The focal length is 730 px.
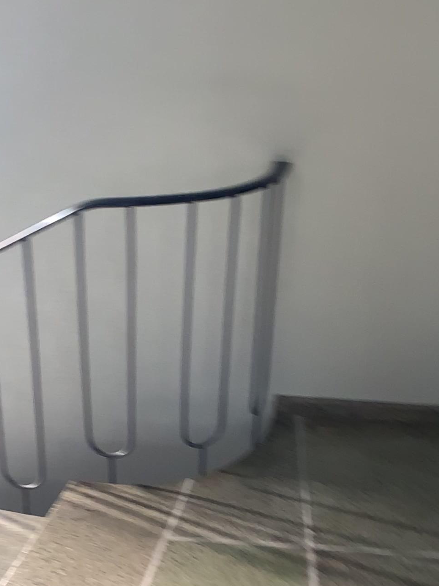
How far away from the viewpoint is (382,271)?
2.46m

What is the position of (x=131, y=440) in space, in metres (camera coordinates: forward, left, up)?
(2.77, 0.34, -0.56)

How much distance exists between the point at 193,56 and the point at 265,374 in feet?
3.62

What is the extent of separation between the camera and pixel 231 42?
221 cm

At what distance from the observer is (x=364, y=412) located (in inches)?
104

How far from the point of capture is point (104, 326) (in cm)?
260

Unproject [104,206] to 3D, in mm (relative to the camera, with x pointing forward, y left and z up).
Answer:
(2165, 340, 253)

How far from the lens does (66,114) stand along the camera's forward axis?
2.32m

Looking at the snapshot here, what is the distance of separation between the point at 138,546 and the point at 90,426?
82 cm

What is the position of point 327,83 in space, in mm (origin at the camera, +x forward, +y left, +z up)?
(2238, -322, 625)

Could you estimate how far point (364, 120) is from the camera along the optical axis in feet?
7.46

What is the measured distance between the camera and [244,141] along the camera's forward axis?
7.62ft

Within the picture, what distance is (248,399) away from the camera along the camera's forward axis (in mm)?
2658

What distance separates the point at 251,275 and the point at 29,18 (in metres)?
1.05

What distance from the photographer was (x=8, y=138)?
7.75 ft

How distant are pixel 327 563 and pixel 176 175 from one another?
1.27 meters

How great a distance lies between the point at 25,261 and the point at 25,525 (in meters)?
0.89
